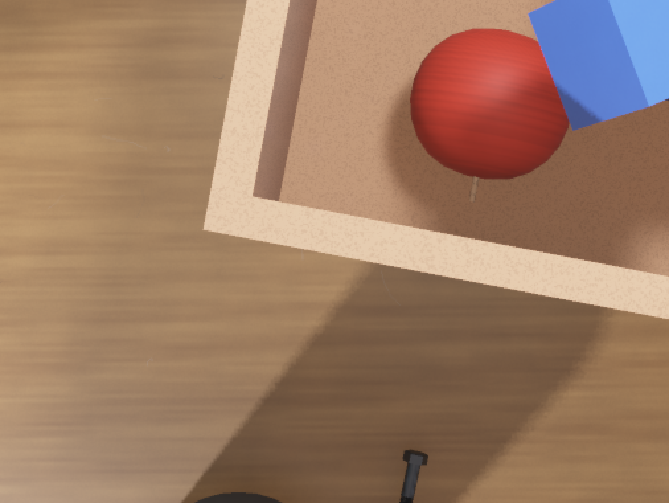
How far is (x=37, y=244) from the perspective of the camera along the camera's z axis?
2.023 ft

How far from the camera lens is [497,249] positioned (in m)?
0.398

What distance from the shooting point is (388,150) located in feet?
2.012

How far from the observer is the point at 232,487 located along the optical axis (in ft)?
2.035

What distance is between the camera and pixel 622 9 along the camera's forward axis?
434 mm

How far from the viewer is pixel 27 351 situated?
618 millimetres

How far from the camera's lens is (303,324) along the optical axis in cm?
61.8

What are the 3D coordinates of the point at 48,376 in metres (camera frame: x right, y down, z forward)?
(-0.124, 0.054, 0.618)

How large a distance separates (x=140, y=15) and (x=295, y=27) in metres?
0.172

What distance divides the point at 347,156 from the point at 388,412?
0.112 m

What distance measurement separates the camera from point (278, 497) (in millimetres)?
620

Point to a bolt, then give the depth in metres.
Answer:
(407, 493), 0.613 metres

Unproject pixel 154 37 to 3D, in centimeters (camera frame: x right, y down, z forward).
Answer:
(-7.8, -9.3, 61.4)

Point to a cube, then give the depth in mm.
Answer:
(636,37), 435 mm
